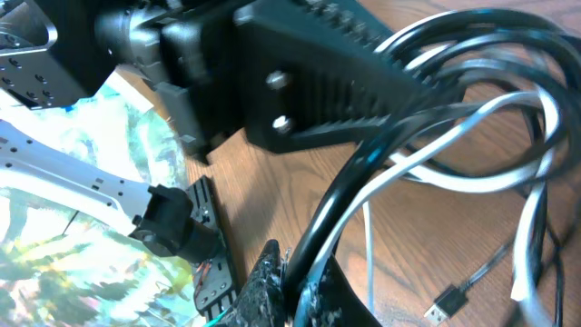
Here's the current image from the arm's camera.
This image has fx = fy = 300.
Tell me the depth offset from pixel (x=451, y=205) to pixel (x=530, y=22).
-272mm
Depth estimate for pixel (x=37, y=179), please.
337mm
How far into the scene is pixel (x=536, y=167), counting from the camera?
92mm
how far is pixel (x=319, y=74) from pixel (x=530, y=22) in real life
64mm
